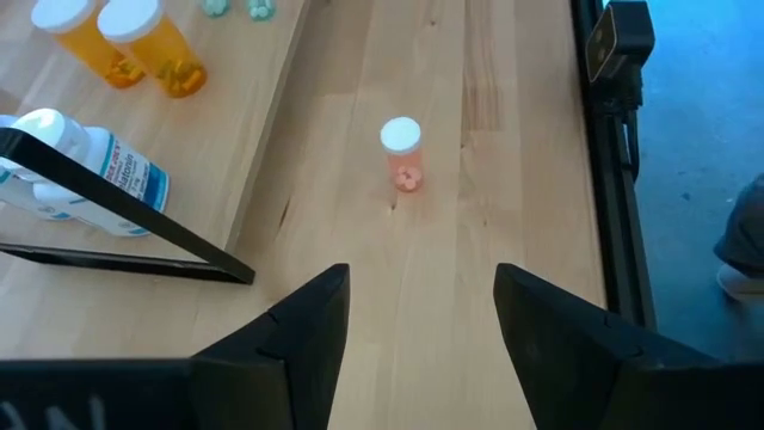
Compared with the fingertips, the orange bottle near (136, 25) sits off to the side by 18cm to the left.
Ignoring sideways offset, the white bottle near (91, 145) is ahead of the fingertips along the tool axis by 12cm.
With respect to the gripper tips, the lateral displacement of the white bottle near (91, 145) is 18cm to the left.
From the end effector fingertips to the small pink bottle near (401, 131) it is 16cm.
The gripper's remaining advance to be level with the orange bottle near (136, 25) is 19cm.
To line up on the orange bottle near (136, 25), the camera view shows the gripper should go up.
